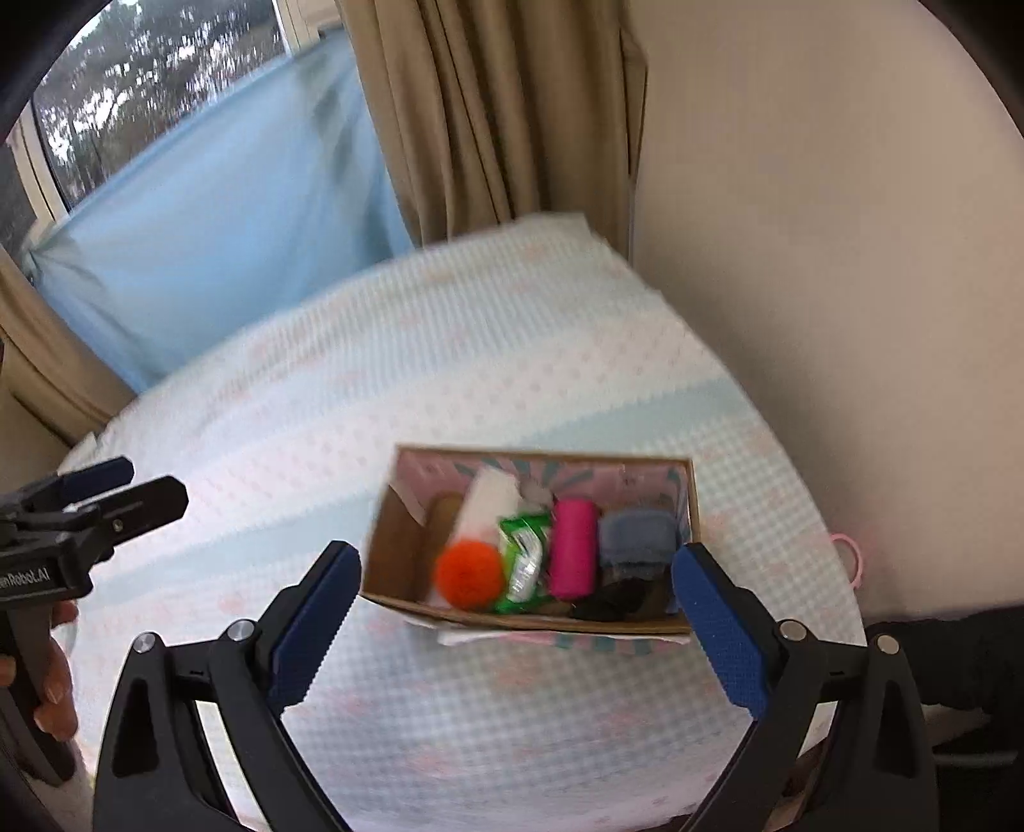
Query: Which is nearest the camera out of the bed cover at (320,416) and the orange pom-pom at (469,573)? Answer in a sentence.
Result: Depth-wise, of the bed cover at (320,416) and the orange pom-pom at (469,573), the nearer is the orange pom-pom.
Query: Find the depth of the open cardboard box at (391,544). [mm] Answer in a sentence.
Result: The depth of the open cardboard box at (391,544) is 393 millimetres.
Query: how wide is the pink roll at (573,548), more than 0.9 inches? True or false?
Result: true
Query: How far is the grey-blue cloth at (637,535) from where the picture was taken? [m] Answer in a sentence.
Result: The z-distance from the camera to the grey-blue cloth at (637,535) is 0.343 metres.
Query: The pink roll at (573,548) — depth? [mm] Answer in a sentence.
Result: Seen from the camera, the pink roll at (573,548) lies at a depth of 361 millimetres.
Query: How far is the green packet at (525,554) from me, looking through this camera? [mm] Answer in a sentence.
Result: The distance from the camera to the green packet at (525,554) is 374 millimetres.
